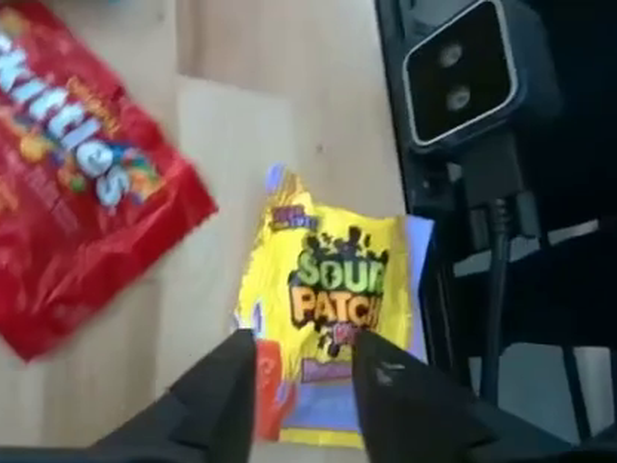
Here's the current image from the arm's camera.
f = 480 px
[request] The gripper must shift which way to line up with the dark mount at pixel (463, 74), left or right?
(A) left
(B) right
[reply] (B)
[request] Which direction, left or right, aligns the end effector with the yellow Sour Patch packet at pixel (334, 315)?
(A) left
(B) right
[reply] (B)
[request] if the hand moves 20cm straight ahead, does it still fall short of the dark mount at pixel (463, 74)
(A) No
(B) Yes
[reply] (A)
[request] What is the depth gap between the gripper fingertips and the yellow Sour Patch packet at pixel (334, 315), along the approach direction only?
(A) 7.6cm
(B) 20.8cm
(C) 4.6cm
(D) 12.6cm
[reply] (C)
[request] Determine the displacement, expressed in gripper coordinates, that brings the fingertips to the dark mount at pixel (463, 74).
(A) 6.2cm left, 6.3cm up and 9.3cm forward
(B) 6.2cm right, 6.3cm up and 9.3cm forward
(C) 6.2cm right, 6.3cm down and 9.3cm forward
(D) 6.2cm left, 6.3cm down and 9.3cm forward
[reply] (B)
